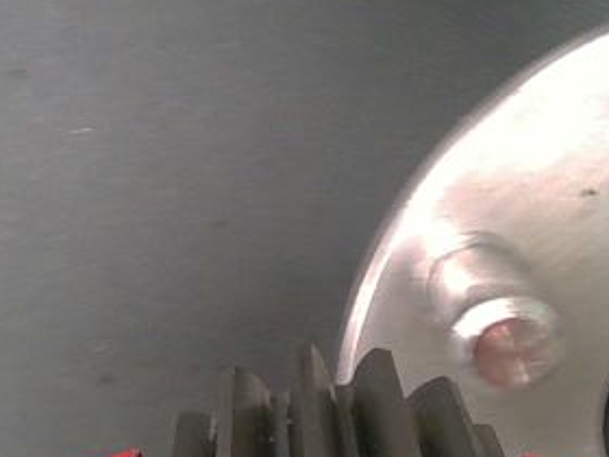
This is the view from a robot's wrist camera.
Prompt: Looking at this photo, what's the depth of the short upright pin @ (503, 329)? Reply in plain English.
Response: The short upright pin @ (503, 329) lies at roughly 142 mm from the camera.

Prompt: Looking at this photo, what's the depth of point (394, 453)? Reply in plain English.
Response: Point (394, 453) lies at roughly 76 mm from the camera.

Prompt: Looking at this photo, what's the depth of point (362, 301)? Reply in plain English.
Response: Point (362, 301) lies at roughly 151 mm from the camera.

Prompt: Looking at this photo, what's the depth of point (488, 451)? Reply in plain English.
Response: Point (488, 451) lies at roughly 86 mm from the camera.

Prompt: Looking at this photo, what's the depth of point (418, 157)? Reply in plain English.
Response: Point (418, 157) lies at roughly 147 mm from the camera.

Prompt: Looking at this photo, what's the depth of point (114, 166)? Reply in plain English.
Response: Point (114, 166) lies at roughly 147 mm from the camera.

